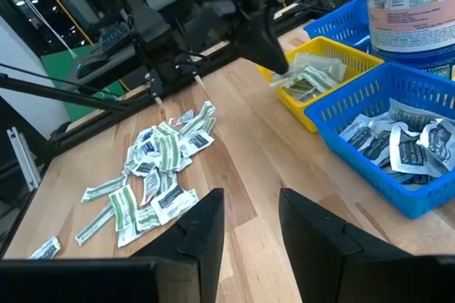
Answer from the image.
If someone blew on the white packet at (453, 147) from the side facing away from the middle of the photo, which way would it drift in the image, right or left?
left
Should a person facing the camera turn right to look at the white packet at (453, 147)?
no
